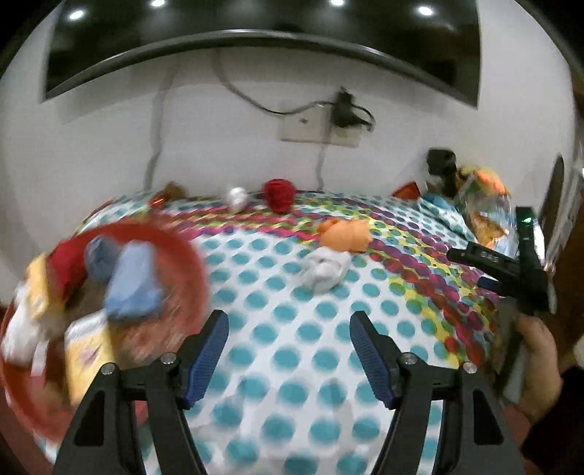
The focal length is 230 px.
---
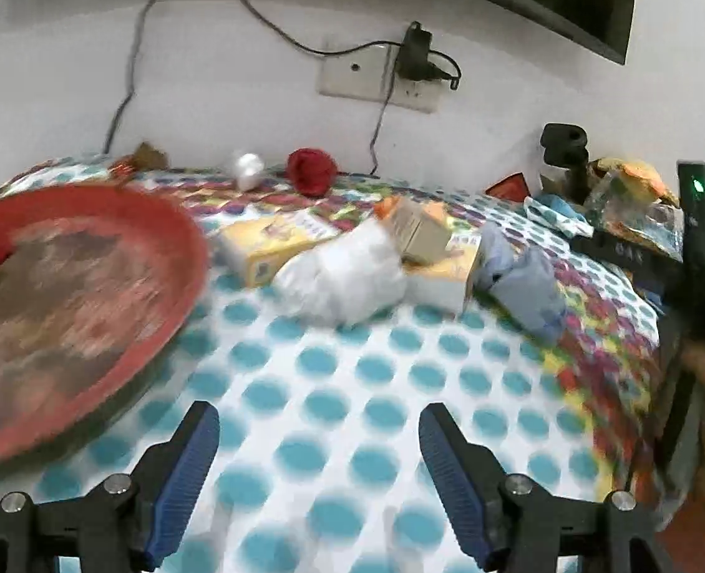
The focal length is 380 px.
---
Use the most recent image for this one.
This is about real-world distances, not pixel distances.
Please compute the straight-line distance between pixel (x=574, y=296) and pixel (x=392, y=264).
~9.9 inches.
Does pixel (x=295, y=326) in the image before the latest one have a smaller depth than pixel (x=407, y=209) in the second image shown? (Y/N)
Y.
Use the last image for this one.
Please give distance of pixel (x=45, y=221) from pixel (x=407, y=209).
~14.1 inches.
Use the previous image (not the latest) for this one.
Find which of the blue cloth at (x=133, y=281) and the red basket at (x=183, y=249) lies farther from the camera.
The red basket.
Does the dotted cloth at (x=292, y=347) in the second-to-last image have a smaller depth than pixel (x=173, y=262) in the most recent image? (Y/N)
Y.
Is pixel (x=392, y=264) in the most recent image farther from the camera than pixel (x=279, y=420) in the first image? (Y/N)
Y.
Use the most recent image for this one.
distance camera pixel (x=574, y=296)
~14.6 inches.
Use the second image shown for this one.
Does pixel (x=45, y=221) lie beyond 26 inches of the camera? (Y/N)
N.
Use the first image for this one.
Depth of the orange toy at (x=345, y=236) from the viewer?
~11.2 inches.
